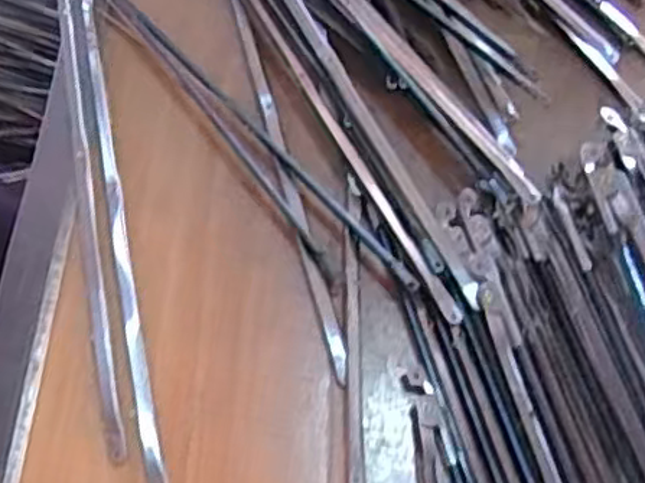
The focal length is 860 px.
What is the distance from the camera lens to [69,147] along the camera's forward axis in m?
0.266

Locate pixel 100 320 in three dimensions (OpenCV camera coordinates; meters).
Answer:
(-0.063, 0.022, 0.243)

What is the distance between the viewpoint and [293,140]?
0.274m

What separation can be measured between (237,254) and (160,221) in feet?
0.087

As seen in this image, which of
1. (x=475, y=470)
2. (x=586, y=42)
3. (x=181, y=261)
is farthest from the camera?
(x=586, y=42)

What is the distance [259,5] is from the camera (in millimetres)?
293

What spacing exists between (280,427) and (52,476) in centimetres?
6.2

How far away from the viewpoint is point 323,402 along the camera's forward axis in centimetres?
24.4

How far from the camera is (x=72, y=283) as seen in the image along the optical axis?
0.825ft

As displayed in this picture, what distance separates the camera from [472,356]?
9.72 inches

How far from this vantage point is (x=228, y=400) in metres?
0.245

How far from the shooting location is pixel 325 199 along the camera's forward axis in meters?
0.267

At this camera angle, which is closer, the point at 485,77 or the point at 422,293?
the point at 422,293

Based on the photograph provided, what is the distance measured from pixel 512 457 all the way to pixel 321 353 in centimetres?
5.8

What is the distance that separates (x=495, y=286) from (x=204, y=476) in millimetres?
96

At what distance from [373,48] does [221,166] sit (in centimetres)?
6.4

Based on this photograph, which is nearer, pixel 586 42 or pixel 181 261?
pixel 181 261

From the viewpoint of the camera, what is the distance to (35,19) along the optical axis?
2.778ft

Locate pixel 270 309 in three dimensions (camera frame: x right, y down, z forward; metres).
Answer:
(-0.015, 0.020, 0.255)

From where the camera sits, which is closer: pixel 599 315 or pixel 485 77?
pixel 599 315

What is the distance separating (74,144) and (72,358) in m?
0.068

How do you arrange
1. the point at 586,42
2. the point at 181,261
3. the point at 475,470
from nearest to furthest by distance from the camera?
the point at 475,470
the point at 181,261
the point at 586,42

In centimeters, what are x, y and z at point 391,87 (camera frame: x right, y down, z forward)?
(2.2, -5.0, 27.7)
